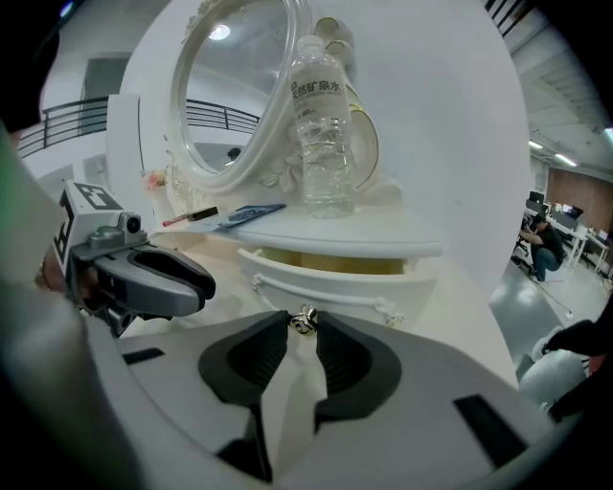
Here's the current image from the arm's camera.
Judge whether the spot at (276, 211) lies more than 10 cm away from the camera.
Yep.
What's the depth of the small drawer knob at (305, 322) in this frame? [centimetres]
10.1 cm.
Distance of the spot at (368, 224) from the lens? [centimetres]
13.4 cm.
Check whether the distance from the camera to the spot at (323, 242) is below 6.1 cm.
Nope.
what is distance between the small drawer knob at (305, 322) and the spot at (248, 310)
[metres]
0.106 m.
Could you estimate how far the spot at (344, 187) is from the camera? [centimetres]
14.8 cm.
